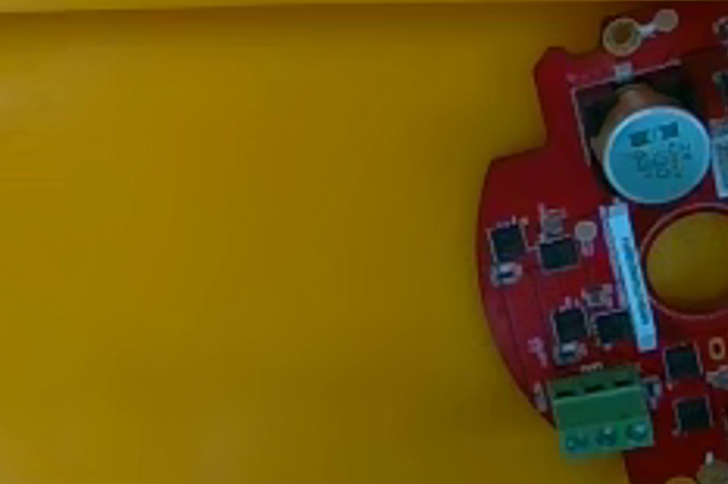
1. Can you estimate how wide the green terminal block actually is? I need it in centimetres. Format: JSON
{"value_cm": 1.6}
